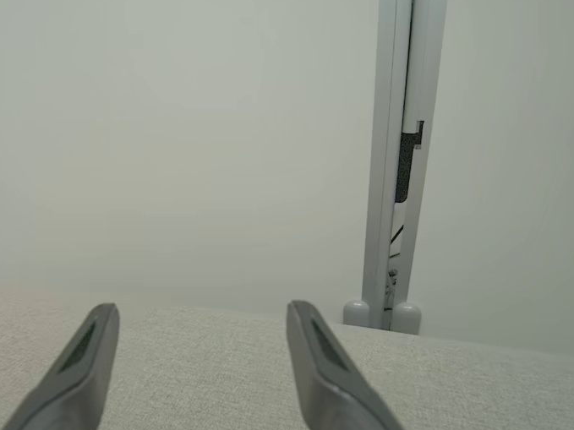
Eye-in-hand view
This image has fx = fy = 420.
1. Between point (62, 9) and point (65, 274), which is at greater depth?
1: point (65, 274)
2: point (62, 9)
1
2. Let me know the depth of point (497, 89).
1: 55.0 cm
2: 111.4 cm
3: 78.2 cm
1
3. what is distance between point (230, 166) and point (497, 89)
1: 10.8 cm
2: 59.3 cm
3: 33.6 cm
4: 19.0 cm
3
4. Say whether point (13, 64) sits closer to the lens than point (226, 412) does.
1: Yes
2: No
2
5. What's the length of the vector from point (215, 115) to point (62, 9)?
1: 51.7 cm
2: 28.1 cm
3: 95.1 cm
2
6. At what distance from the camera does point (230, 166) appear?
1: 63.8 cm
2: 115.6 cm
1
